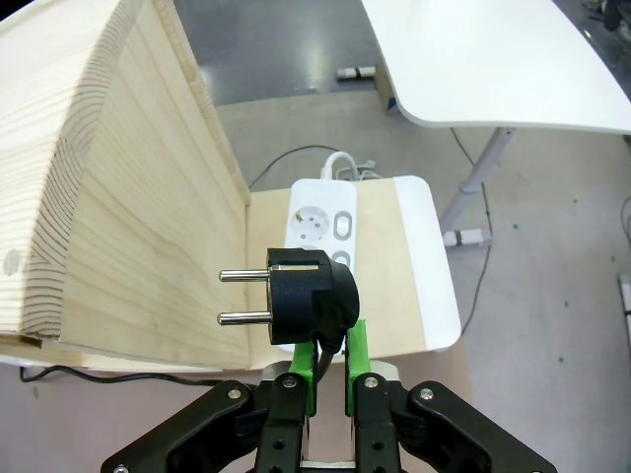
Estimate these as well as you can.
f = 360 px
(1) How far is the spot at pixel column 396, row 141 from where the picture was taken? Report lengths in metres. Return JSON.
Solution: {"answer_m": 1.553}
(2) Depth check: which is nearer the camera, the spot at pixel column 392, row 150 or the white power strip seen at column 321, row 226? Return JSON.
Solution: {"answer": "white power strip seen at column 321, row 226"}
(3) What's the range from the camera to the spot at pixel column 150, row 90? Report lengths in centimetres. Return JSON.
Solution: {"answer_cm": 16.1}
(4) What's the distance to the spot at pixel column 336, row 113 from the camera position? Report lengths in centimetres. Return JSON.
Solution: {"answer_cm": 162.0}
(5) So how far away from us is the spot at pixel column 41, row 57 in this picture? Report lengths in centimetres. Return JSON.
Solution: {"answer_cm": 10.8}
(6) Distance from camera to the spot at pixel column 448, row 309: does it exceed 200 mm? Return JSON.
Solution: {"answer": true}
